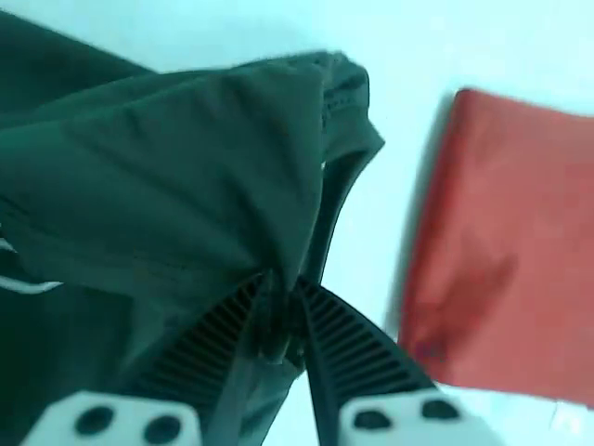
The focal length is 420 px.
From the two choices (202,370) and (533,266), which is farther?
(533,266)

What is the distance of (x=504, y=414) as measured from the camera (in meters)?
0.23

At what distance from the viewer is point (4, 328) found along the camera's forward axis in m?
0.19

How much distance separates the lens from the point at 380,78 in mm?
197

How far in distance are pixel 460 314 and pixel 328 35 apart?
0.465 feet

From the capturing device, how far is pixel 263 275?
0.14 meters

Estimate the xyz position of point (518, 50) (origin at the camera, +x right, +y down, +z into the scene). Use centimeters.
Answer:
(10.0, -8.1, 19.8)

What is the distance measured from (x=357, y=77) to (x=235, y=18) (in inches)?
2.44

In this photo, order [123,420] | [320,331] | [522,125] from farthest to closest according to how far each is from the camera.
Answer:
[522,125]
[320,331]
[123,420]

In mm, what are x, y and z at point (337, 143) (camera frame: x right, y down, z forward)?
(13, -34, 179)

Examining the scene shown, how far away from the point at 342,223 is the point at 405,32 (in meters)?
0.09

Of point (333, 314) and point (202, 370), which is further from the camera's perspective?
point (333, 314)

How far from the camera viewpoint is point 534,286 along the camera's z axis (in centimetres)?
19.3

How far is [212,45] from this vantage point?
19.1 cm

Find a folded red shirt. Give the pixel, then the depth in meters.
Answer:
(501, 241), 0.191 meters

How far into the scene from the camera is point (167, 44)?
190 mm

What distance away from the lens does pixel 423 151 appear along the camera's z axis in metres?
0.20

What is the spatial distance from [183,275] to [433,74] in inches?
5.70
